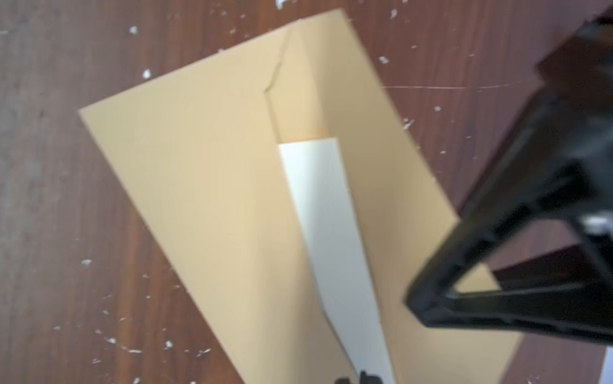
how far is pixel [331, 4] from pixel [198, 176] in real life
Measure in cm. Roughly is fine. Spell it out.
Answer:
fifteen centimetres
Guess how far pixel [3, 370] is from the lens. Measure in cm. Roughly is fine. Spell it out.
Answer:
seventeen centimetres
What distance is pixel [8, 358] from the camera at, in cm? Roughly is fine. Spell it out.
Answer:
seventeen centimetres
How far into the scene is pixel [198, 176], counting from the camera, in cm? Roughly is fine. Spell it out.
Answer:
twenty centimetres
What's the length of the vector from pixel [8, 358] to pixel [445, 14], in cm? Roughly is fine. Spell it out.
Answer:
thirty-six centimetres
